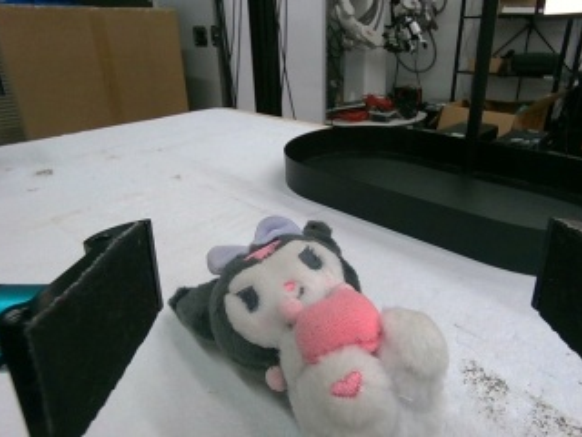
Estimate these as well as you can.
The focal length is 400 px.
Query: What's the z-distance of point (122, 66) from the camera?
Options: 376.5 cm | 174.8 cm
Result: 174.8 cm
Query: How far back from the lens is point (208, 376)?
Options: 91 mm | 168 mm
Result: 168 mm
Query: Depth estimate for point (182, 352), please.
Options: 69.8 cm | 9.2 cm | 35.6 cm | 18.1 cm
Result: 18.1 cm
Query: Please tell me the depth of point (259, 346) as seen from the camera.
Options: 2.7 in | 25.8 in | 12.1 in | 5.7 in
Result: 5.7 in
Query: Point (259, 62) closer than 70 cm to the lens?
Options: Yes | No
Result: No
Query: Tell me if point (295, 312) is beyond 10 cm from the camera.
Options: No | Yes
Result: Yes
